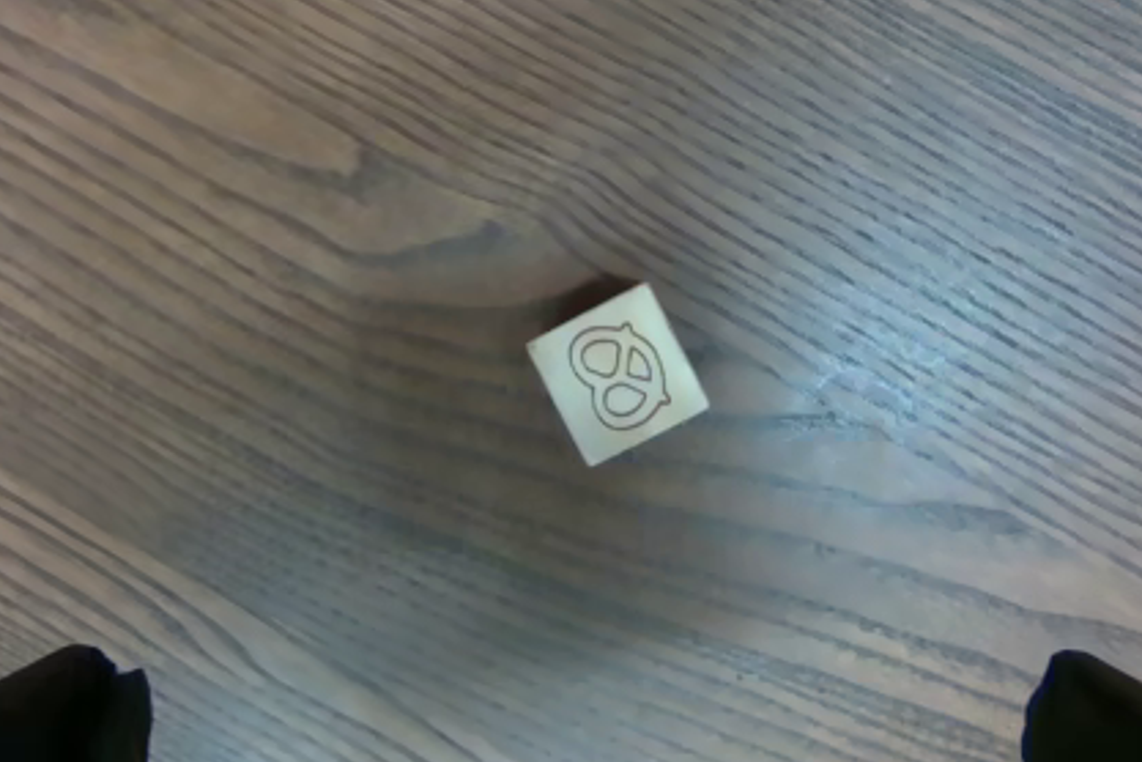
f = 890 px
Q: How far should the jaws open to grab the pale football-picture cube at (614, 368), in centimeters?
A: 2.9 cm
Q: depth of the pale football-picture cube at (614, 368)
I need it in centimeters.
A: 19.0 cm
